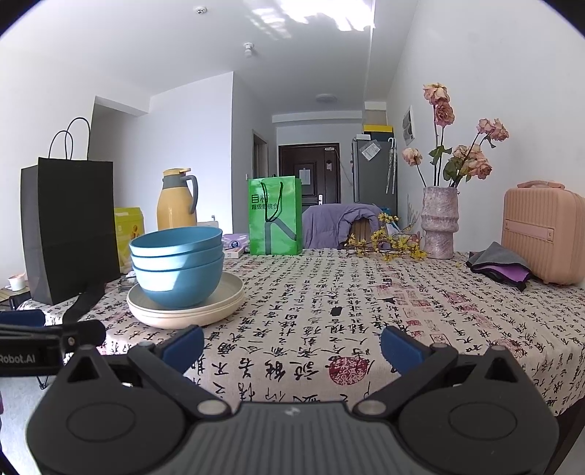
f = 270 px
Q: Which is closer to where the photo was taken from, the surface at (161,329) or the surface at (455,178)?
A: surface at (161,329)
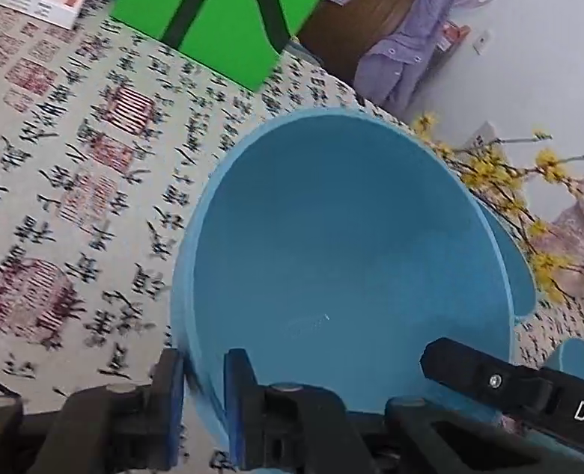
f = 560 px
Q: Which is closer to where the photo was taken from, the surface at (112,401) or the surface at (365,225)?
A: surface at (112,401)
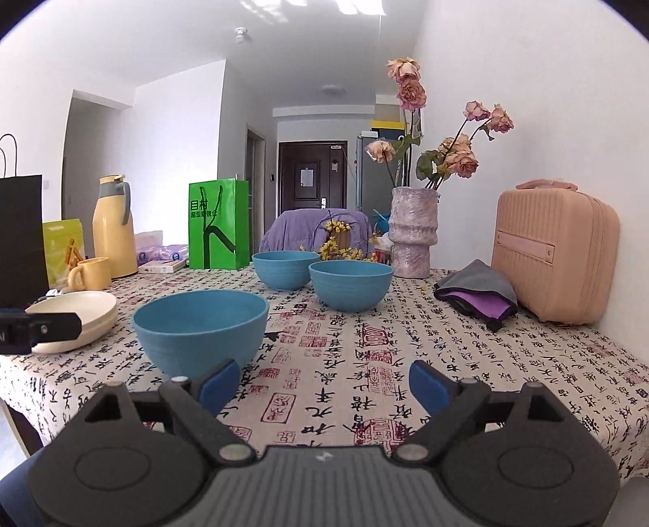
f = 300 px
Q: Which is closer to where the photo was taken from, the surface at (212,204) or the surface at (178,227)?
A: surface at (212,204)
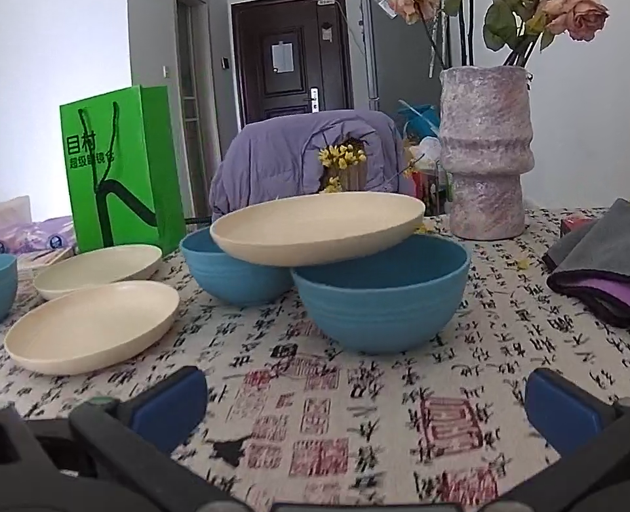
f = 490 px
Q: Which is closer to where the photo was taken from, the surface at (212,327) or the surface at (118,77)?
A: surface at (212,327)
